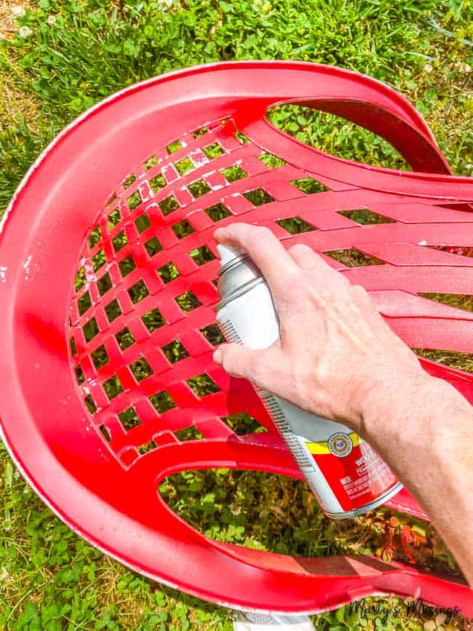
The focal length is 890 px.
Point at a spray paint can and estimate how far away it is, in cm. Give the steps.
Position in the image: (300, 429)
Edges: (219, 245), (365, 512)
Size in pixels = √((365 − 219)² + (512 − 245)²) = 304 px
Actual size ≈ 19.0 cm
Depth = focal length × actual size / size in pixels = 890 × 19.0 / 304 = 55.6 cm
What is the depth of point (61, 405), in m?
0.678
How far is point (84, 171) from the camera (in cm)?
68.3
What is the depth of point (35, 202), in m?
0.682
